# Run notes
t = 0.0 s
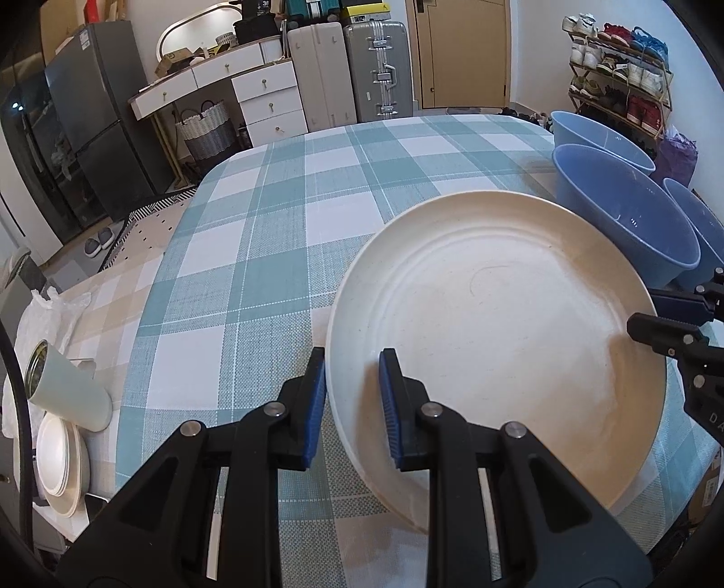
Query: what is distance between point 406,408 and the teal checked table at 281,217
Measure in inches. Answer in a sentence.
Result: Taking depth into account, point 406,408 and the teal checked table at 281,217 are 12.9 inches apart.
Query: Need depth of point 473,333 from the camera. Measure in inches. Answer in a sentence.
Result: From the viewpoint of this photo, point 473,333 is 6.0 inches away.
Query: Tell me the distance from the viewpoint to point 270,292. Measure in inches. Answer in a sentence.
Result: Seen from the camera, point 270,292 lies at a depth of 10.8 inches.
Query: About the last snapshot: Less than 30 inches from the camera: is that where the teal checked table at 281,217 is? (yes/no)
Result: yes
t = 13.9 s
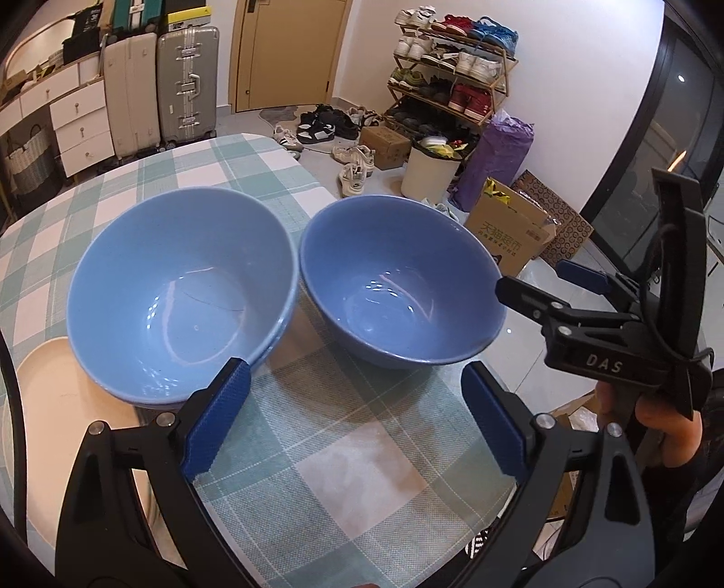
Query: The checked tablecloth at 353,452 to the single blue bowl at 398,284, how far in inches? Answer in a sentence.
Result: The straight-line distance between the checked tablecloth at 353,452 and the single blue bowl at 398,284 is 8.1 inches.
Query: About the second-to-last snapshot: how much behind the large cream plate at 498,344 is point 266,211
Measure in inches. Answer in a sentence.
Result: Compared with the large cream plate at 498,344, point 266,211 is farther from the lens by 9.0 inches.
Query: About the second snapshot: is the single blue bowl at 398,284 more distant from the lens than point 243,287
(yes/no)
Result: yes
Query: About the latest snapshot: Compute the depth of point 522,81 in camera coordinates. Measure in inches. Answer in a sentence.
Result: The depth of point 522,81 is 48.3 inches.
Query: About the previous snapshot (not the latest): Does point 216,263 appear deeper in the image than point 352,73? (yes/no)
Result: no
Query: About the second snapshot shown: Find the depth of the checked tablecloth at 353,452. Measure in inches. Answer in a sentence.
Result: The checked tablecloth at 353,452 has a depth from the camera of 9.0 inches.
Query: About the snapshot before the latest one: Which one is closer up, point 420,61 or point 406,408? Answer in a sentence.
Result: Comparing point 420,61 with point 406,408, the nearer to the camera is point 406,408.
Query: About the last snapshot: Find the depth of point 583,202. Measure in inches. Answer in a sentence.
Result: Relative to the camera, point 583,202 sits at a depth of 51.1 inches.
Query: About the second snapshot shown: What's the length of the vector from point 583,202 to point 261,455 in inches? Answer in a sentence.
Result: As the crow flies, point 583,202 to point 261,455 is 80.3 inches.
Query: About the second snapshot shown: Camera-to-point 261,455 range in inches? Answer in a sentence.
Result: Seen from the camera, point 261,455 lies at a depth of 8.2 inches.
